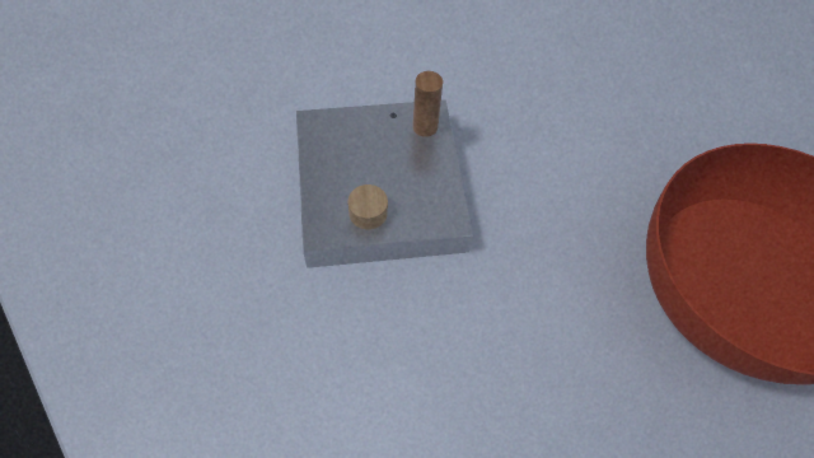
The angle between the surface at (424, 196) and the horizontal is 0 deg.
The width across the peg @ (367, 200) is 20 millimeters.
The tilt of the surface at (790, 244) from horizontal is 0 deg.
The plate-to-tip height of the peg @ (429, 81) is 38 millimeters.
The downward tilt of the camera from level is 60 deg.
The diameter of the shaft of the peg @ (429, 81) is 15 millimeters.
